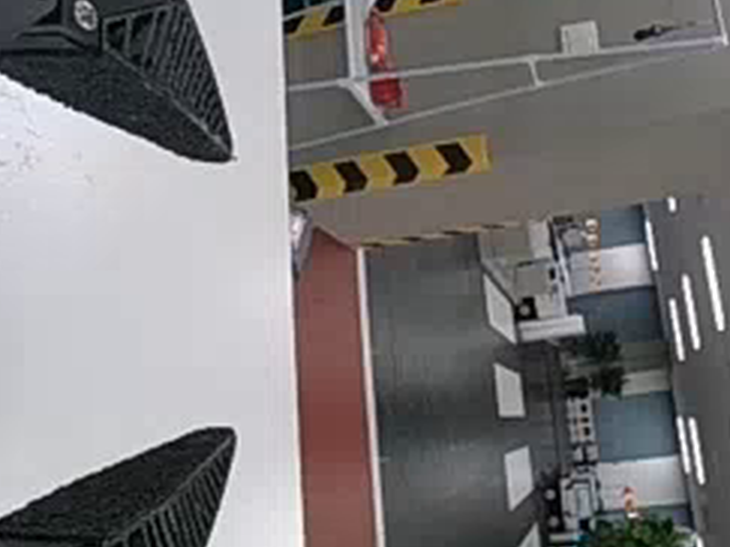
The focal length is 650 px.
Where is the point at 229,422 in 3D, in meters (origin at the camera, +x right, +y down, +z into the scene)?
(-0.101, 0.115, 0.522)

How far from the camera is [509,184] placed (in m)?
2.415

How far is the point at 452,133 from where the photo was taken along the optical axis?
223.4 cm

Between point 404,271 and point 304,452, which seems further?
point 404,271

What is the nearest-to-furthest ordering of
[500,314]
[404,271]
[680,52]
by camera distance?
[680,52] → [404,271] → [500,314]

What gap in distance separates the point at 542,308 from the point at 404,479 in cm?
610.5

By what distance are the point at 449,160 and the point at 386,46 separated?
509 mm

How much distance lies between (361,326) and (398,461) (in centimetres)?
77.1

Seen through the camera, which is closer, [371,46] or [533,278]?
[371,46]

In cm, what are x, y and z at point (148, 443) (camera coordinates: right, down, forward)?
(-13.3, 10.7, 43.4)

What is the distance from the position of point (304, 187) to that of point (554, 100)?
3.074 ft

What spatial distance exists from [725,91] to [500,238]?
16.956 feet

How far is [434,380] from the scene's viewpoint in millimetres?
4287

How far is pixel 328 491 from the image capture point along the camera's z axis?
2.533 m

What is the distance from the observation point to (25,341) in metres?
0.364

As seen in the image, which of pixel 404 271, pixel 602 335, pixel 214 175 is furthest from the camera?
pixel 602 335

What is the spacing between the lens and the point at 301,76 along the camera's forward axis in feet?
8.226

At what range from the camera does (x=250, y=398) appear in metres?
0.548

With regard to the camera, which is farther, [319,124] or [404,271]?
[404,271]

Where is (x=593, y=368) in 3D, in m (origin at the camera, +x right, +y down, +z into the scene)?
(4.043, 1.680, 11.045)

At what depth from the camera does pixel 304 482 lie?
236.6 cm

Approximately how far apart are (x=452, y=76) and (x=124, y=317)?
2042 millimetres

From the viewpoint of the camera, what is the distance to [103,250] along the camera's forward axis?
426 millimetres
